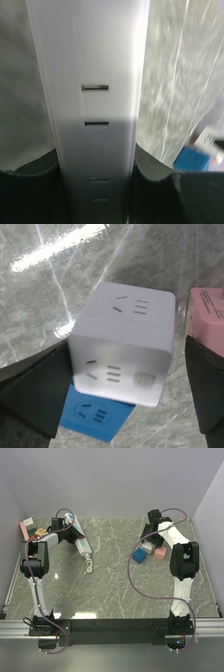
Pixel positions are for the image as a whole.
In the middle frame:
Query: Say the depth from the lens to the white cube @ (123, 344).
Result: Around 11.5 centimeters.
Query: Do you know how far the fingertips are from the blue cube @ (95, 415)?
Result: Around 7.9 centimeters.
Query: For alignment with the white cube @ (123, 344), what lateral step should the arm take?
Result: Left: 0.2 centimeters.
